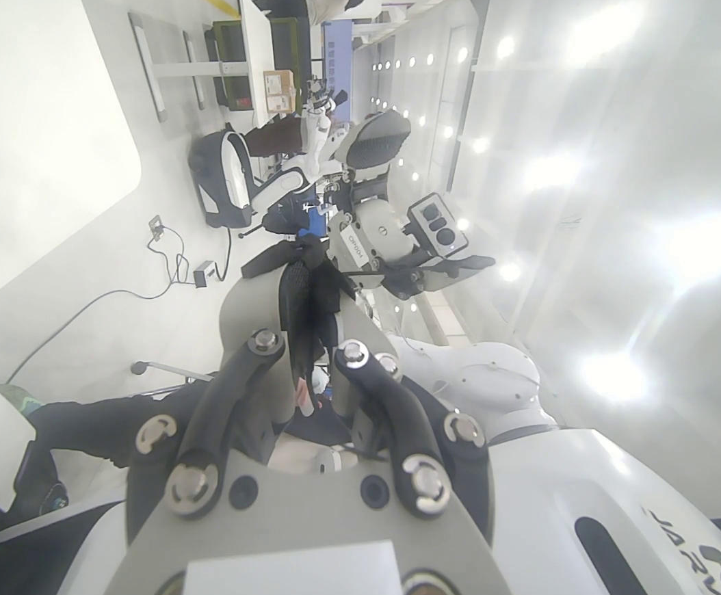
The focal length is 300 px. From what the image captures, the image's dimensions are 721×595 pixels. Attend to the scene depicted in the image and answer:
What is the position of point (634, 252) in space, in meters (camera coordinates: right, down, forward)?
(2.455, -0.448, 3.174)

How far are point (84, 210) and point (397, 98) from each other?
302.15 inches

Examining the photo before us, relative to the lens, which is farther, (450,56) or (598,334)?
(450,56)

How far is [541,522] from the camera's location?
316mm

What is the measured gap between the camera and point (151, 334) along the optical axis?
1564mm

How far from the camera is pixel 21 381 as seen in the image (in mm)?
874

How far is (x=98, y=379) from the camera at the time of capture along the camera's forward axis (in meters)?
1.205

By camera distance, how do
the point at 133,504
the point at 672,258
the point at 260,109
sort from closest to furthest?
the point at 133,504 → the point at 260,109 → the point at 672,258

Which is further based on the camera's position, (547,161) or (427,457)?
(547,161)

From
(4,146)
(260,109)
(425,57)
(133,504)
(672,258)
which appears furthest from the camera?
(425,57)

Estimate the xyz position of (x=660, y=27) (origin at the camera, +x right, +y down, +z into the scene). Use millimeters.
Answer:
(2498, -2316, 2813)

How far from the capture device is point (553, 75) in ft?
12.158

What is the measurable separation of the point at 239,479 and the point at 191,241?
232.2cm

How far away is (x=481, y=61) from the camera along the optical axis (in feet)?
15.487

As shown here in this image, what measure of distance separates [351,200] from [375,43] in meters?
8.198

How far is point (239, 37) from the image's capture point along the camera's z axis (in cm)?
224.0

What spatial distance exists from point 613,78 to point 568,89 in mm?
450

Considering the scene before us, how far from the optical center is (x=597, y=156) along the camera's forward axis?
11.024ft

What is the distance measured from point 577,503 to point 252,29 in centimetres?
216.4

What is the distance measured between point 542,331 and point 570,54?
3.120 meters

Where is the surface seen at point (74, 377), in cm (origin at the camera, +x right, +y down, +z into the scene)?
(-113.5, 31.3, 107.8)

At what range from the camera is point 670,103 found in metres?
2.817
